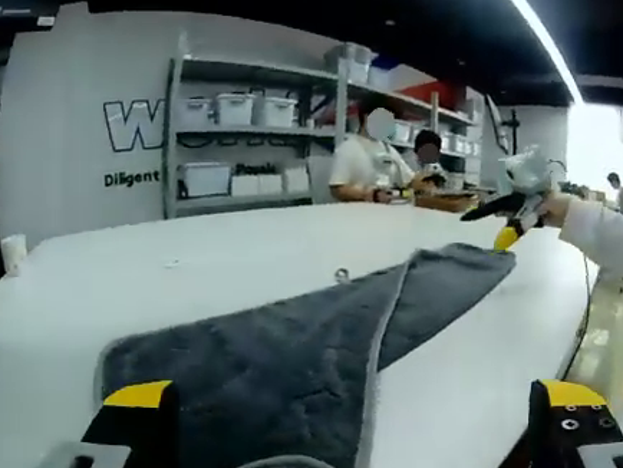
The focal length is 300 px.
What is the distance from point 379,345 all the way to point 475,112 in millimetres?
5392

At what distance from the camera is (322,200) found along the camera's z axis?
1948mm

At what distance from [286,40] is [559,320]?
3.544 m

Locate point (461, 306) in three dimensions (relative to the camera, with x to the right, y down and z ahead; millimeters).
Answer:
(201, 97, 366)

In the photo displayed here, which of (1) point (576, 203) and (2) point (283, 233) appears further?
(2) point (283, 233)

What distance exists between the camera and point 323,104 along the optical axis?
3313 millimetres

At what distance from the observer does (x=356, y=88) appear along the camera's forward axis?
2.898 meters

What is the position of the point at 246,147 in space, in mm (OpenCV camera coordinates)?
(-671, -874, 2948)

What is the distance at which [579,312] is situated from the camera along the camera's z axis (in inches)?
12.34

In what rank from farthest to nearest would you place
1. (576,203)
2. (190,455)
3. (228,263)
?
1. (228,263)
2. (576,203)
3. (190,455)

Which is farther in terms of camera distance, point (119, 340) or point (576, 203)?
point (576, 203)

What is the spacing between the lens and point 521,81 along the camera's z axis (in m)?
3.972

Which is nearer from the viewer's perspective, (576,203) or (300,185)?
(576,203)

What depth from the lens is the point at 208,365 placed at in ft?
0.822

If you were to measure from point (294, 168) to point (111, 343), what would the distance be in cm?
293.0

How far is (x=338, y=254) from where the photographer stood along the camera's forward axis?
0.633m

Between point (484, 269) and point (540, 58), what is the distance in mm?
4763

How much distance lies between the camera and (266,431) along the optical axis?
0.574ft

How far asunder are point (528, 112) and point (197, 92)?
621.9cm

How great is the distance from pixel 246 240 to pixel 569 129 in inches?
256.72

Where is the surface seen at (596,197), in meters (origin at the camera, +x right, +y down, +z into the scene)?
(3.348, -0.522, 2.416)

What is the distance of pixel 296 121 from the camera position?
3.210m

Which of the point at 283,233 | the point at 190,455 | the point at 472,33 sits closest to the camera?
the point at 190,455
